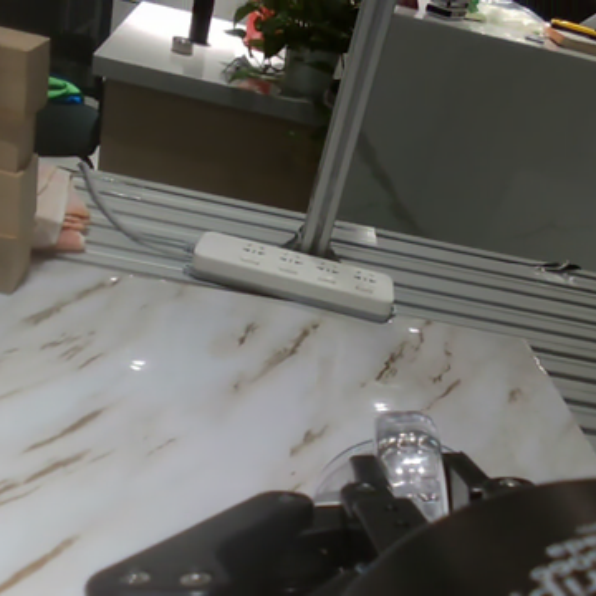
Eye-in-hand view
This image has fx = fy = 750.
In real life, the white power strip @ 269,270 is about 221 mm long.
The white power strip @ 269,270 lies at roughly 801 mm from the camera.
